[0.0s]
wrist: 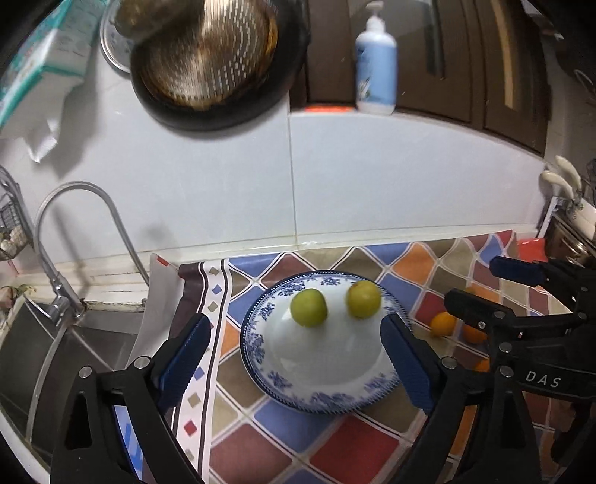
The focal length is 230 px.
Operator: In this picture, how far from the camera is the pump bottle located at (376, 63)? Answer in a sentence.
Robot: It's about 0.214 meters away.
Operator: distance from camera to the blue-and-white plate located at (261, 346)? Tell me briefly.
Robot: 0.261 meters.
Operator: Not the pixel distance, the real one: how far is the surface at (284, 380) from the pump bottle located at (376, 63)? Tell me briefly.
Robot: Straight line: 0.414 meters.
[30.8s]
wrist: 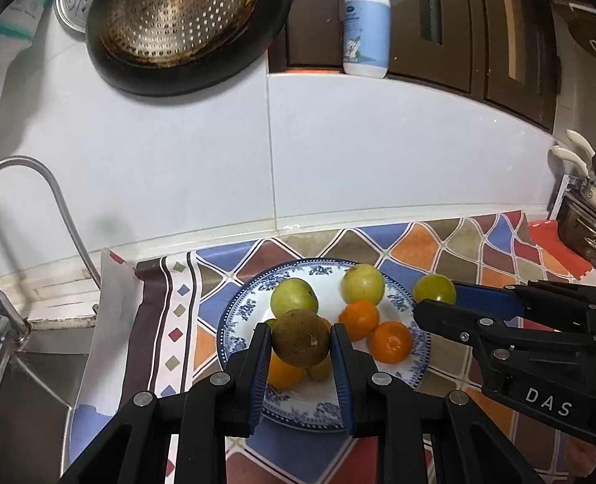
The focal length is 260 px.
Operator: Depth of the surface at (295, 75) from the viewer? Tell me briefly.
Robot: Maybe 0.250 meters.
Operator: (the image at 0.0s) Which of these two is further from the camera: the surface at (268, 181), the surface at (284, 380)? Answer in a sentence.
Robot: The surface at (268, 181), it's more distant.
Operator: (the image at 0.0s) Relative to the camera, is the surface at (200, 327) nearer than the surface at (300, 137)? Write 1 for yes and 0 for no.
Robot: 1
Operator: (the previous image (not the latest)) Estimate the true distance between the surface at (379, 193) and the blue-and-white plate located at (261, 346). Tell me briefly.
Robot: Looks like 0.277 meters.
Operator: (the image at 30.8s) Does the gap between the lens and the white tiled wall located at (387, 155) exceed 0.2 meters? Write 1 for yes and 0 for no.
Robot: 1
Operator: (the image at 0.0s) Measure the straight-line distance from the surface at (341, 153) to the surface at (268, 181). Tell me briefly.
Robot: Around 0.111 meters.
